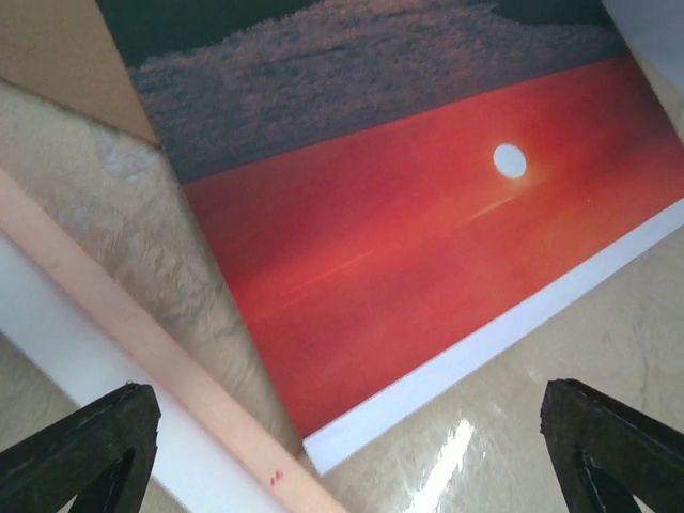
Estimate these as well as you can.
What's the straight-line gap from fingertip to the cardboard board at (65,55) in centimeters? Reply in plain English.
The distance from the fingertips to the cardboard board at (65,55) is 22.3 centimetres.
